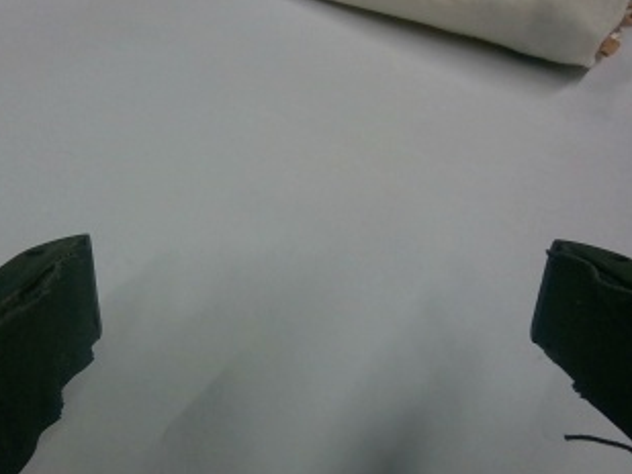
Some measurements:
Can you tell how far the spot seen at x=493, y=17 is from the camera? In meters, please. Roughly is fine. -> About 0.23 m.
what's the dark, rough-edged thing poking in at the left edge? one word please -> finger
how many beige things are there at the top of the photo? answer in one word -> one
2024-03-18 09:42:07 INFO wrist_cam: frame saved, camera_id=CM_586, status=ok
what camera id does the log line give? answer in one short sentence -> the camera id is CM_586.
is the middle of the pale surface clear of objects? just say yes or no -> yes
The spot at pixel x=446, y=39 further away than the spot at pixel x=389, y=311? (Y/N) -> Y.
